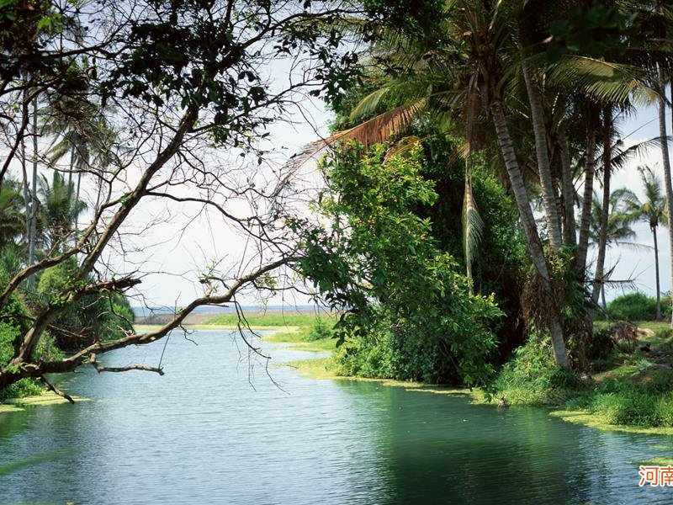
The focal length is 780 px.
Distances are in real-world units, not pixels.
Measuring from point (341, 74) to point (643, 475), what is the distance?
612 centimetres

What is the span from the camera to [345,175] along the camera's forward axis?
914 cm

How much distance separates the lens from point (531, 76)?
17287 millimetres

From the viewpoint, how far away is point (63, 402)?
20155 millimetres

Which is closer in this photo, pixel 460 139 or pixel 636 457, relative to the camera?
pixel 636 457

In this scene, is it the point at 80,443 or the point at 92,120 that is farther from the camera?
the point at 80,443

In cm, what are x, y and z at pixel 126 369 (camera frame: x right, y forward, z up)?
(-223, 833, -124)

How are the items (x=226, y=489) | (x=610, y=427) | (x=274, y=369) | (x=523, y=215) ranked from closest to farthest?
1. (x=226, y=489)
2. (x=610, y=427)
3. (x=523, y=215)
4. (x=274, y=369)

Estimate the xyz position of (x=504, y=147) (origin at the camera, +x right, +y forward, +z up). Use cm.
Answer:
(347, 1611, 217)

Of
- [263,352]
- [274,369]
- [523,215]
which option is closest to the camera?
[523,215]

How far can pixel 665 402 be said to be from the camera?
1353 centimetres

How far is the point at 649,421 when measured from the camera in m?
13.4

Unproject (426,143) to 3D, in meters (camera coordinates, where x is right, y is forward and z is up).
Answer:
(2.48, 21.60, 3.02)

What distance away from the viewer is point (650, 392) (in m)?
14.5

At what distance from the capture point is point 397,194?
9.50 m

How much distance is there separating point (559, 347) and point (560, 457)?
18.3 ft

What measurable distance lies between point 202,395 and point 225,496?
41.2 feet

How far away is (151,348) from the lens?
46290mm

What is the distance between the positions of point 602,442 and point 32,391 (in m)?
15.2

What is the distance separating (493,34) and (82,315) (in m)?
21.5

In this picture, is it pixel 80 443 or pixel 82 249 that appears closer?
pixel 82 249

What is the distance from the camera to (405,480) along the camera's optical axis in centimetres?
1062

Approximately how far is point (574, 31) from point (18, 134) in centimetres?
601
